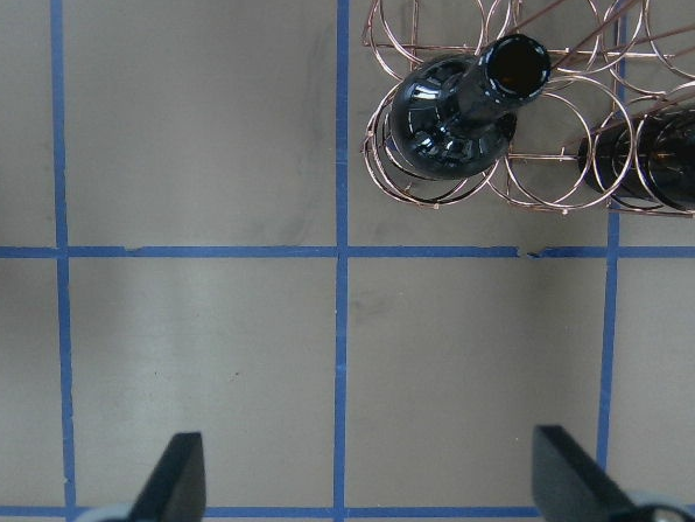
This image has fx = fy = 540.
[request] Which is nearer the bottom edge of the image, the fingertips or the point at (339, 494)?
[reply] the point at (339, 494)
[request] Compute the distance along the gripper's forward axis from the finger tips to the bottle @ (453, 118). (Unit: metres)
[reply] 0.123 metres
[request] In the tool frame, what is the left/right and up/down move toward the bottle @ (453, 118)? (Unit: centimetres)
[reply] right: 5.3 centimetres, up: 11.0 centimetres
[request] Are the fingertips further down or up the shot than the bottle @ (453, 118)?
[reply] down
